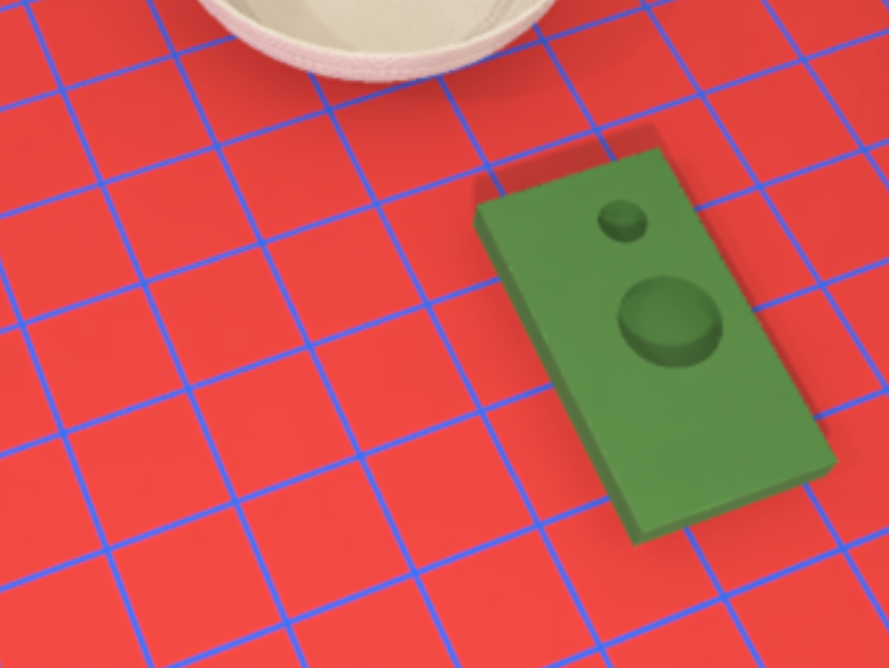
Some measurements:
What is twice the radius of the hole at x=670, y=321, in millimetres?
24
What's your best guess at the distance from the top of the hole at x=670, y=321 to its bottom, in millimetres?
6
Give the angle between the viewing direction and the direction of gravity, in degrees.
29
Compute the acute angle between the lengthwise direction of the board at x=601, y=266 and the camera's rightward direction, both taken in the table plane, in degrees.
67
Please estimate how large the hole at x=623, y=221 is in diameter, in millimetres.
12
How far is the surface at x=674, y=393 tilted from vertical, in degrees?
90
